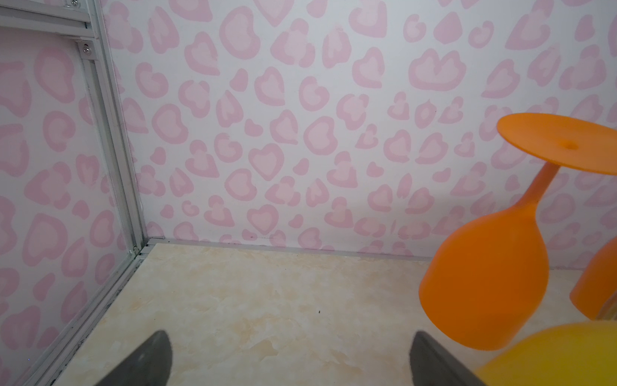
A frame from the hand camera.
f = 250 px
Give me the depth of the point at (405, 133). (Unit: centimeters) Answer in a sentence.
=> The point at (405, 133) lies at roughly 52.5 centimeters from the camera.
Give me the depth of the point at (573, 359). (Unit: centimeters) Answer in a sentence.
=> The point at (573, 359) lies at roughly 14.7 centimeters from the camera.
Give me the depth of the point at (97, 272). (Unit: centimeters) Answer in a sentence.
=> The point at (97, 272) lies at roughly 45.9 centimeters from the camera.
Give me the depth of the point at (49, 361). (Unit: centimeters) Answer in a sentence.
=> The point at (49, 361) lies at roughly 33.9 centimeters from the camera.
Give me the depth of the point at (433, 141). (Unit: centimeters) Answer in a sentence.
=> The point at (433, 141) lies at roughly 53.5 centimeters from the camera.
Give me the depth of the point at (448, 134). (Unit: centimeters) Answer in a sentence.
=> The point at (448, 134) lies at roughly 53.2 centimeters from the camera.
